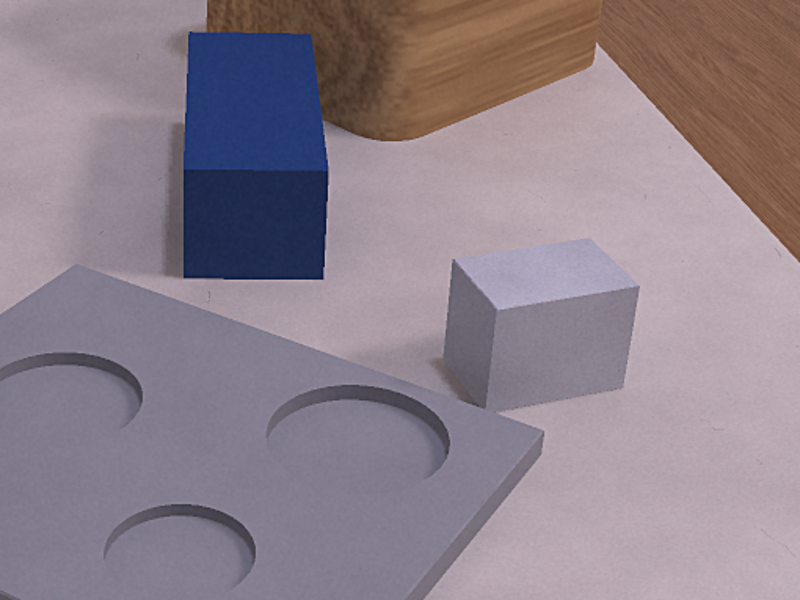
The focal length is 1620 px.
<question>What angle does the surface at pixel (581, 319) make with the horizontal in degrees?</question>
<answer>90</answer>
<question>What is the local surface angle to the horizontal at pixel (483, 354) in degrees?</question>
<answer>89</answer>
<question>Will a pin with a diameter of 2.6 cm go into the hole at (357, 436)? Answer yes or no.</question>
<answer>yes</answer>
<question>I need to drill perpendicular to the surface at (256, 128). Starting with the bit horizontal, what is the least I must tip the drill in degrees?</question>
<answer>90</answer>
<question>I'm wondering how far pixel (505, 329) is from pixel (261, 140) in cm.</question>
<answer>11.2</answer>
